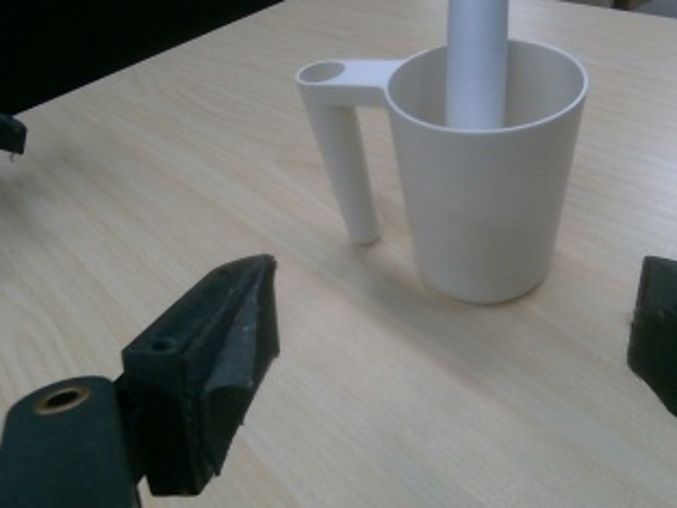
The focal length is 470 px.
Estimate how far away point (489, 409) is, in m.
0.190
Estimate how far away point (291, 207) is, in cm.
29.4
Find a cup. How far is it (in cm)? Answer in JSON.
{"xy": [482, 176], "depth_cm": 17.2}
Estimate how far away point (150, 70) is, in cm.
47.0
